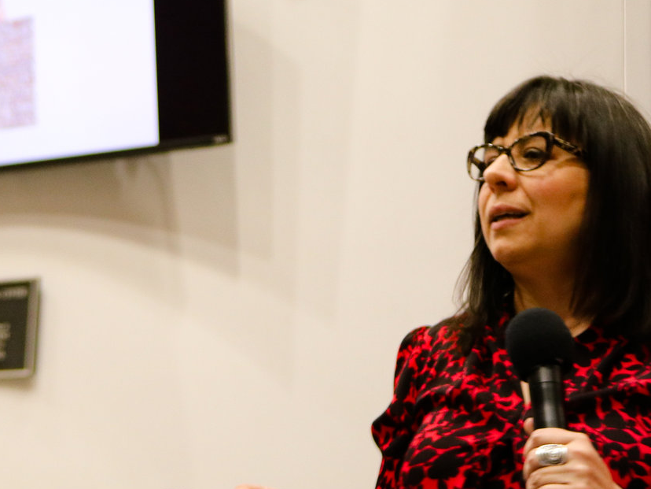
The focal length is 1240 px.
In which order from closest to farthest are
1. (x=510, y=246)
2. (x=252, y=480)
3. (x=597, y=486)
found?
1. (x=597, y=486)
2. (x=510, y=246)
3. (x=252, y=480)

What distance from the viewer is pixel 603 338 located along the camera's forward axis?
1558 millimetres

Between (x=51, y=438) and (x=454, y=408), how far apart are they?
166 centimetres

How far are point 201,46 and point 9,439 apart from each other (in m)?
1.07

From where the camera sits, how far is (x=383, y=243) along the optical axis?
9.25ft

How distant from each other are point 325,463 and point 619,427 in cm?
140

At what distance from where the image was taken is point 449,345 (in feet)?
5.48

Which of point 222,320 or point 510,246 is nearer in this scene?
point 510,246

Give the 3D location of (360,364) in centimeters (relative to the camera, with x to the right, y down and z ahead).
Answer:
(8, 27, 279)

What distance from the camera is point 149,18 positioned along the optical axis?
2878 millimetres

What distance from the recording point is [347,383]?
2.78 meters

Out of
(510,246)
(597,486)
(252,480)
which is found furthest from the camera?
(252,480)

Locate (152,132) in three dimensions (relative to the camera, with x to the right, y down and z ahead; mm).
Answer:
(-401, -260, 2869)

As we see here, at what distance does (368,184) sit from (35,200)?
88cm

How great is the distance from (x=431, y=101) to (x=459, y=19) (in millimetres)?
208

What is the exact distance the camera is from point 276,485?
9.05 ft

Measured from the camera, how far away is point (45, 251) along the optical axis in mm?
3098

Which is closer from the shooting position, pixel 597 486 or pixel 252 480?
pixel 597 486

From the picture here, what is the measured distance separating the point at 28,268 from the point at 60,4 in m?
0.66

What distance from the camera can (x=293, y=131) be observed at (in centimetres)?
292

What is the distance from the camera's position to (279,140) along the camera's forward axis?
2.93 metres

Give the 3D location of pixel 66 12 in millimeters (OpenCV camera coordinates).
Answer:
(-628, -562, 2982)

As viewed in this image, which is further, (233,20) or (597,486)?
(233,20)
